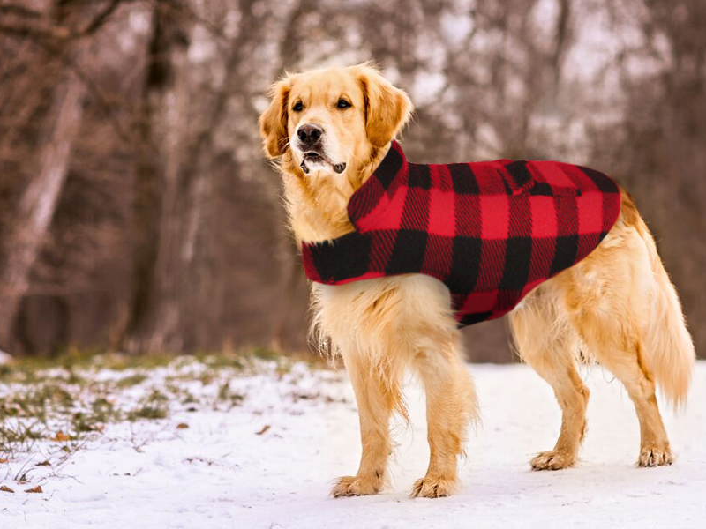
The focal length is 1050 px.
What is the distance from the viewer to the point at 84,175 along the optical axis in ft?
59.3

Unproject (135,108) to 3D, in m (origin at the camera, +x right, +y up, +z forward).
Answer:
(-2.80, 2.01, 13.70)

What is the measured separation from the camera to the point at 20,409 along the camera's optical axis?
23.5ft

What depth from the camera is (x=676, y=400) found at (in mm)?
5751

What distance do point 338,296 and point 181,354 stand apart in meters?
7.23

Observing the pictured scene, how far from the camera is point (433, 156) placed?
17.2 metres

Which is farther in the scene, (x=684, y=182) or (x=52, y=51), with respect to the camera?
(x=684, y=182)

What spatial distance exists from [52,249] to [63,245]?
1.00m

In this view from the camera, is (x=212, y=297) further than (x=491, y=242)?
Yes

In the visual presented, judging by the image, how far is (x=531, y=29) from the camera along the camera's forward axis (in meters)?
17.8

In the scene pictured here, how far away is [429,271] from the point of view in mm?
4887

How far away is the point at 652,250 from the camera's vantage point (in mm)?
5866

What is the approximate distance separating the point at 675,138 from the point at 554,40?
3.01 meters

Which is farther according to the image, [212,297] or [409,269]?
[212,297]

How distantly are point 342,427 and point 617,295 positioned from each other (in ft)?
8.22

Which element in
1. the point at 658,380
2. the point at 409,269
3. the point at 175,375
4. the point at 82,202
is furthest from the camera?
the point at 82,202

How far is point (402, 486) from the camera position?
5275mm

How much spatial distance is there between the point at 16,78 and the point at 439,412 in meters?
11.1

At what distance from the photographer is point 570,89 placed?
1780 centimetres

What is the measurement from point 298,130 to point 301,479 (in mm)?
1958

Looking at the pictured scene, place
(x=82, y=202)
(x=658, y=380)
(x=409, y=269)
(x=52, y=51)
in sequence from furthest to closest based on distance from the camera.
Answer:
(x=82, y=202) → (x=52, y=51) → (x=658, y=380) → (x=409, y=269)

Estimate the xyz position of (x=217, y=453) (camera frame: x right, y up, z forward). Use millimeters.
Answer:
(-760, -1065, 5960)

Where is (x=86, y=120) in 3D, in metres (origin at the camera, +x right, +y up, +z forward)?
(-3.94, 2.13, 15.75)
